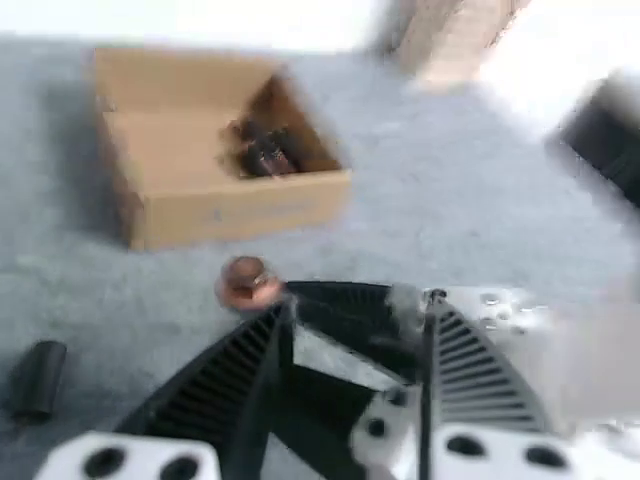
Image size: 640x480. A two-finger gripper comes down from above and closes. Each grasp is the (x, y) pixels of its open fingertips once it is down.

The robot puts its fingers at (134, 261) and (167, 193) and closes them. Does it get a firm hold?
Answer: Yes

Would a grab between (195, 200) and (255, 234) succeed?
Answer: No

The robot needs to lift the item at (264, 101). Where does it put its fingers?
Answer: [[77, 122], [126, 124]]

